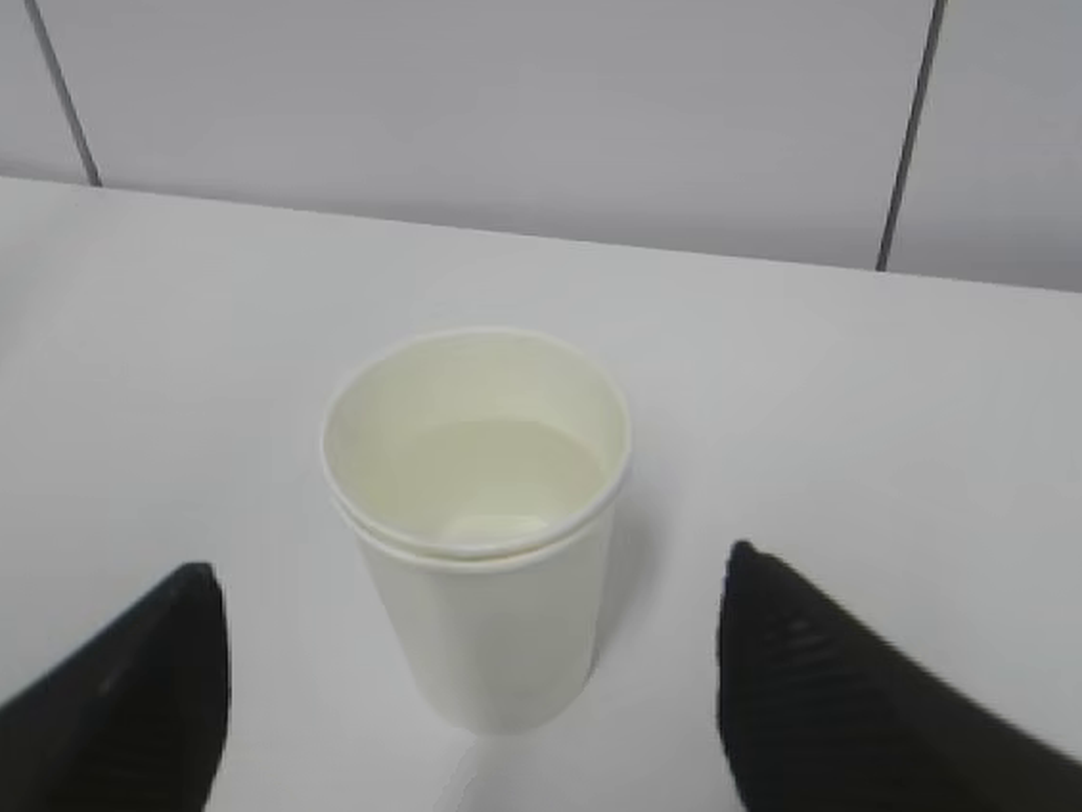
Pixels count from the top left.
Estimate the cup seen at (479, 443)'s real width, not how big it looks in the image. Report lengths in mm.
Approximately 63 millimeters.
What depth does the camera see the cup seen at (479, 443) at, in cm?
Approximately 26.1 centimeters.
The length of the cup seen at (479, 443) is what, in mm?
Approximately 104 millimeters.
